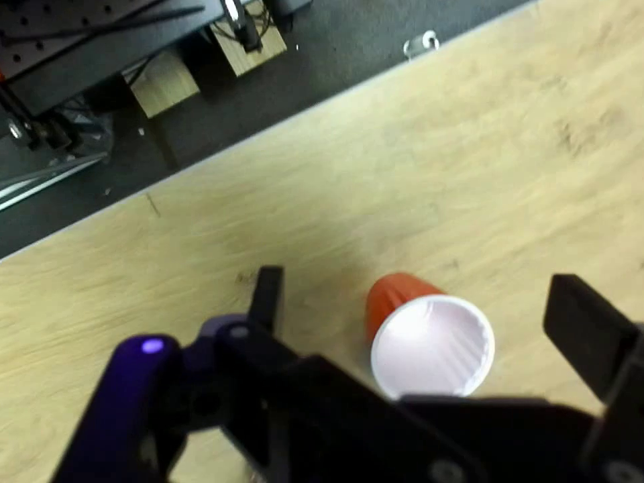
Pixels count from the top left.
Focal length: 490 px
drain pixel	Drain not visible
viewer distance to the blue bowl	Blue bowl not found
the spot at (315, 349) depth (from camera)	504 millimetres
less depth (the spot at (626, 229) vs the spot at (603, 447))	The spot at (603, 447)
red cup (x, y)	(430, 338)
